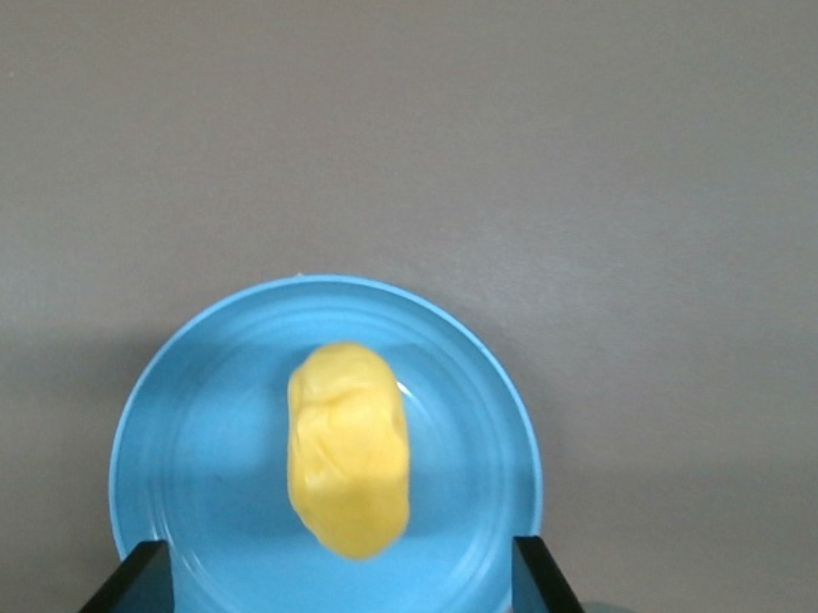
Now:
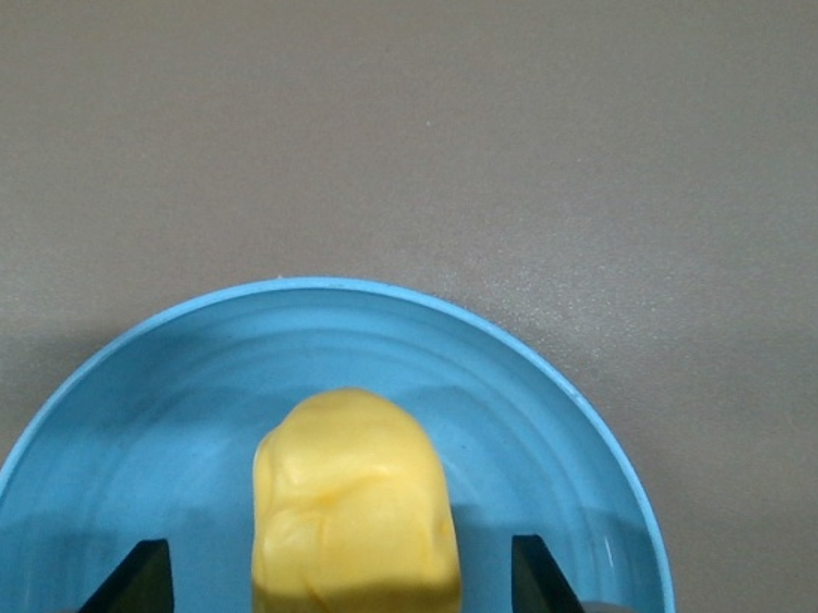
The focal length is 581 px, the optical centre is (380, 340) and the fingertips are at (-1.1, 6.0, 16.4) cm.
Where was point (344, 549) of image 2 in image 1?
[342, 429]
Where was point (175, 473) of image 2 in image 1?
[234, 400]
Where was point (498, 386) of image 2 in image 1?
[439, 344]
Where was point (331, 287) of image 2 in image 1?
[333, 281]
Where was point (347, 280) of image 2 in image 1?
[343, 276]
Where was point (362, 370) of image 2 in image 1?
[353, 333]
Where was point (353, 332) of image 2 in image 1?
[347, 309]
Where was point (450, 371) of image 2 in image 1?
[409, 334]
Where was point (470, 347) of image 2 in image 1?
[421, 319]
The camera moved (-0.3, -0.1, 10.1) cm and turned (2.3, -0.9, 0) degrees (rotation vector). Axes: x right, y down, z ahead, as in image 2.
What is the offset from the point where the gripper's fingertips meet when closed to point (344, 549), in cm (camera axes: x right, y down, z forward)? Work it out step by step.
In image 1: (342, 429)
Lens distortion: small
With the camera's turn undone = (342, 429) rotated by (-2.3, 0.9, 0) degrees = (351, 453)
Disparity in y = 453 − 549 = -96 px
Pixels from centre = 453 − 340 = 113 px
Depth = (focal length × move down − pixels from centre × move ahead) ÷ disparity = (581 × (-0.1) − 113 × 10.1) ÷ (-96) = (-58.1 − 1141.3) ÷ (-96) = -1199.4 ÷ (-96) = 12.5 cm
Right of the camera = (x − centre x) × depth ÷ focal length = (344 − 380) × 12.5 ÷ 581 = -0.8 cm
Down from the camera = (y − centre y) × depth ÷ focal length = (549 − 340) × 12.5 ÷ 581 = 4.5 cm
Offset = (right, down, depth) − fingertips = (-0.8, 4.5, 12.5) − (-1.1, 6.0, 16.4) = (0.3, -1.5, -3.9) cm
Between the fingers? no
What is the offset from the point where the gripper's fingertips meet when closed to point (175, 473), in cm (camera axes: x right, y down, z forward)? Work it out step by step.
In image 1: (234, 400)
Lens distortion: small
With the camera's turn undone = (234, 400) rotated by (-2.3, 0.9, 0) degrees = (243, 423)
Disparity in x = 243 − 175 = 68 px
Pixels from centre = 243 − 380 = -137 px
Depth = (focal length × move right − pixels from centre × move ahead) ÷ disparity = (581 × (-0.3) − (-137) × 10.1) ÷ 68 = (-174.3 − (-1383.7)) ÷ 68 = 1209.4 ÷ 68 = 17.8 cm
Right of the camera = (x − centre x) × depth ÷ focal length = (175 − 380) × 17.8 ÷ 581 = -6.3 cm
Down from the camera = (y − centre y) × depth ÷ focal length = (473 − 340) × 17.8 ÷ 581 = 4.1 cm
Offset = (right, down, depth) − fingertips = (-6.3, 4.1, 17.8) − (-1.1, 6.0, 16.4) = (-5.2, -1.9, 1.4) cm
Between the fingers? no
